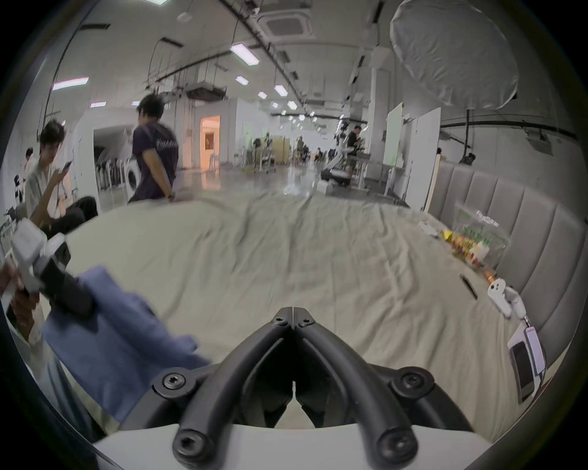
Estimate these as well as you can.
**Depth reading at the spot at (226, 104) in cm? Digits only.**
539.6

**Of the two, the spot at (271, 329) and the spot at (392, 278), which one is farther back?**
spot at (392, 278)

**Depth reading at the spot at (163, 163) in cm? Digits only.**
82.9

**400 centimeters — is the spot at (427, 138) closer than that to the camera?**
yes

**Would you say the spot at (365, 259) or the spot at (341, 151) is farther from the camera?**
spot at (341, 151)

